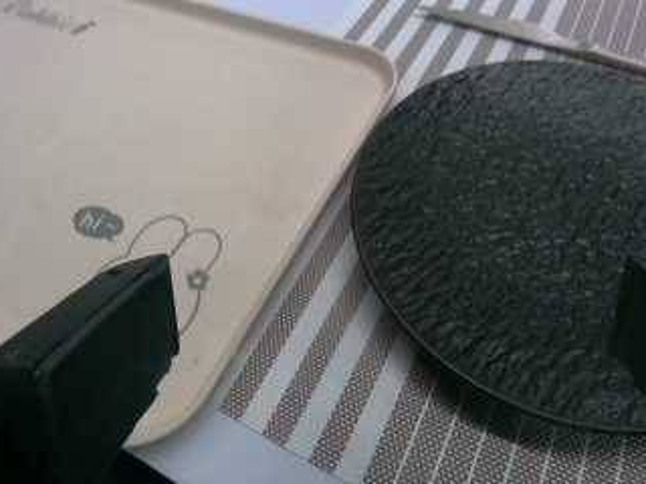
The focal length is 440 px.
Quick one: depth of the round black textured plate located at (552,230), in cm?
Around 21.1 centimeters.
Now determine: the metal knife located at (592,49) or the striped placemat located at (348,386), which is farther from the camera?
The metal knife.
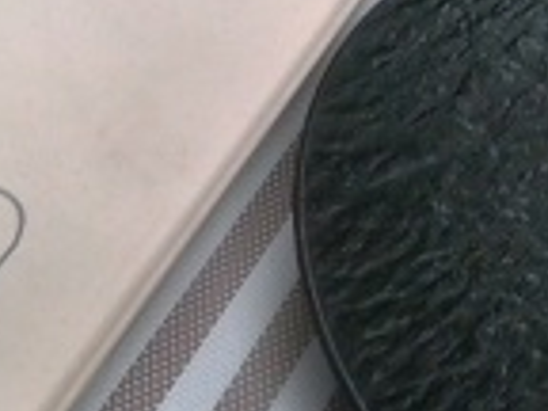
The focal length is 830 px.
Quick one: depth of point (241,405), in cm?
Around 19.9 centimeters.
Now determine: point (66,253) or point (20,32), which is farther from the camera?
Point (20,32).
